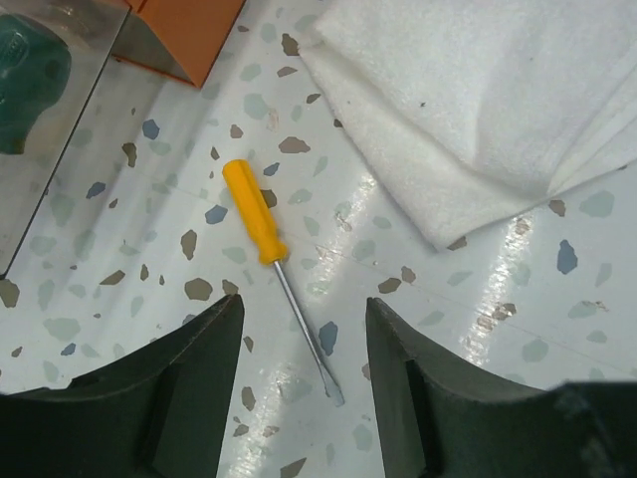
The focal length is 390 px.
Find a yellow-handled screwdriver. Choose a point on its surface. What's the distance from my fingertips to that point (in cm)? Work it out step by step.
Where the fingertips would meet: at (303, 306), depth: about 14.8 cm
Yellow-handled screwdriver: at (260, 223), depth: about 23.3 cm
Forward = object depth - fingertip depth = 23.3 - 14.8 = 8.5 cm
Right of the fingertips: about -3.1 cm
Down from the fingertips: about -3.6 cm
Total distance = sqrt(forward^2 + right^2 + down^2) = sqrt(8.5^2 + (-3.1)^2 + (-3.6)^2) = 9.7 cm
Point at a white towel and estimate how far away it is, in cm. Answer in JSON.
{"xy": [483, 107], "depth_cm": 22.1}
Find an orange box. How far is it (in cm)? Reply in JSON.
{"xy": [171, 37], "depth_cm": 22.3}
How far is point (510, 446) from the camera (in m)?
0.045
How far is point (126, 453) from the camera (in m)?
0.060
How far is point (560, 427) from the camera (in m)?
0.036
